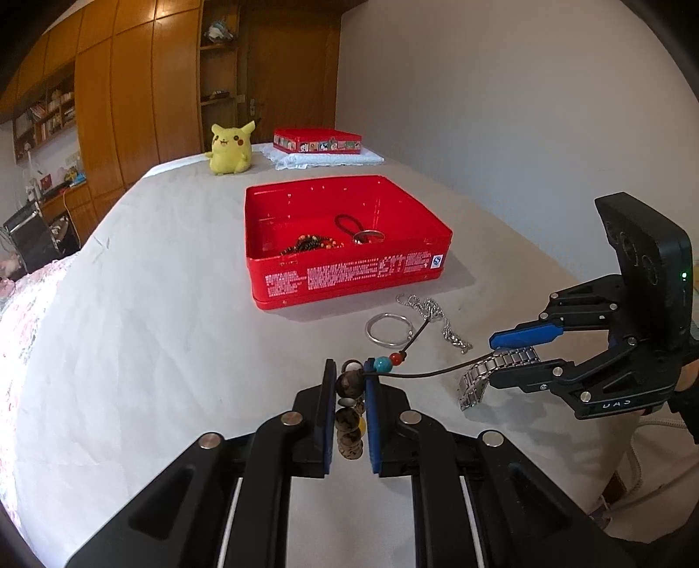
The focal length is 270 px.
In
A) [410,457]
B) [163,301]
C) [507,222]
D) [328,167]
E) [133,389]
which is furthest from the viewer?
[507,222]

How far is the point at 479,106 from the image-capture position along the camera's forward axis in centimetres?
92.9

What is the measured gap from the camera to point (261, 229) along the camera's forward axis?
42.2 cm

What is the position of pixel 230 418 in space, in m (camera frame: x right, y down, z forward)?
(-0.098, 0.101, 0.191)

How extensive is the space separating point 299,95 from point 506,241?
2.66 metres

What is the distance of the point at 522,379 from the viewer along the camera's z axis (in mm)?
144

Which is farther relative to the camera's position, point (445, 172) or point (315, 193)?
point (445, 172)

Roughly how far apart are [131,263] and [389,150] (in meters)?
1.86

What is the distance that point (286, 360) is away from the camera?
24.1cm

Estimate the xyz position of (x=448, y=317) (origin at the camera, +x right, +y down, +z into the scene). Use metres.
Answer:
(0.116, 0.024, 0.297)

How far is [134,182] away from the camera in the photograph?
150.2cm

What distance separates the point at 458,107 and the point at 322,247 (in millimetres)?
1278

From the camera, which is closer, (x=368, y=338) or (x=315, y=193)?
(x=368, y=338)

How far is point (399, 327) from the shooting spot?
283 mm

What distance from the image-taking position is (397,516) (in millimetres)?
142

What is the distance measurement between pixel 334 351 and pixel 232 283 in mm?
162

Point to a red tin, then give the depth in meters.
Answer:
[349, 279], 0.300 meters

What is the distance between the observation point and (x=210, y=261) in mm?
348
